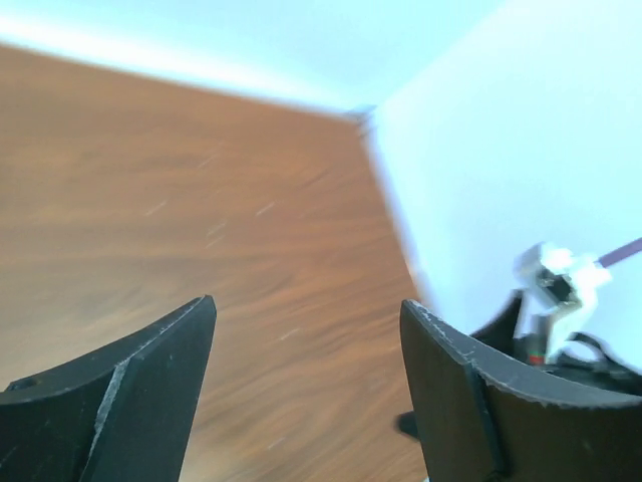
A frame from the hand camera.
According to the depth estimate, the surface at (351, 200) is 794mm from the camera.
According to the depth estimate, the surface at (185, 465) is 415mm from the camera.
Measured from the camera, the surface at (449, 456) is 92mm away.
